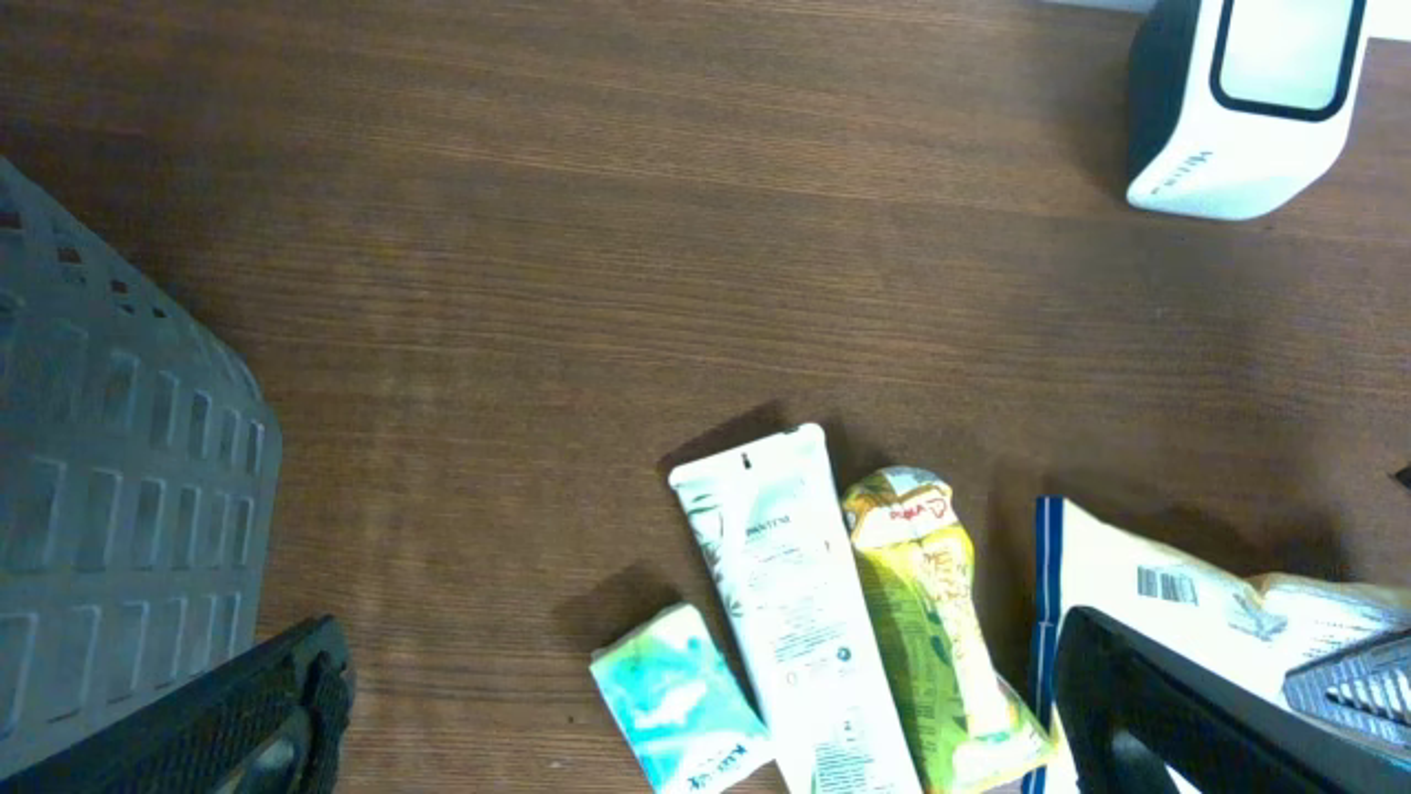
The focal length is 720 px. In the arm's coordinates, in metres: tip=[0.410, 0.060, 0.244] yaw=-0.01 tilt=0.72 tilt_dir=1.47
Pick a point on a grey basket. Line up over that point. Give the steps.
Grey basket: pixel (139, 431)
Spot straight below the gripper: (663, 607)
Gap right in the picture ≈ -0.163 m
Gap up in the picture ≈ 0.051 m
Picture right, in the arm's axes = (cos(yaw), sin(yaw)) = (cos(-0.01), sin(-0.01)) = (1.000, -0.010)
Picture up, in the arm's axes = (-sin(yaw), cos(yaw)) = (0.010, 1.000)
Move = gap right × picture right + gap up × picture up = -0.163 × (1.000, -0.010) + 0.051 × (0.010, 1.000) = (-0.162, 0.053) m
Goal = tip + move = (0.410, 0.060) + (-0.162, 0.053) = (0.248, 0.113) m
Distance to move = √((-0.162)² + 0.053²) = 0.170 m
Lined up to begin with (within 0.02 m)? 0.170 ≥ 0.02, so no
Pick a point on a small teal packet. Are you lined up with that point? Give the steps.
Small teal packet: pixel (693, 728)
Spot straight below the gripper: (663, 607)
Gap right in the picture ≈ 0.013 m
Gap up in the picture ≈ -0.050 m
Picture right, in the arm's axes = (cos(yaw), sin(yaw)) = (cos(-0.01), sin(-0.01)) = (1.000, -0.010)
Picture up, in the arm's axes = (-sin(yaw), cos(yaw)) = (0.010, 1.000)
Move = gap right × picture right + gap up × picture up = 0.013 × (1.000, -0.010) + (-0.050) × (0.010, 1.000) = (0.012, -0.050) m
Goal = tip + move = (0.410, 0.060) + (0.012, -0.050) = (0.422, 0.010) m
Distance to move = √(0.012² + (-0.050)²) = 0.051 m
Lined up (within 0.02 m)? 0.051 ≥ 0.02, so no
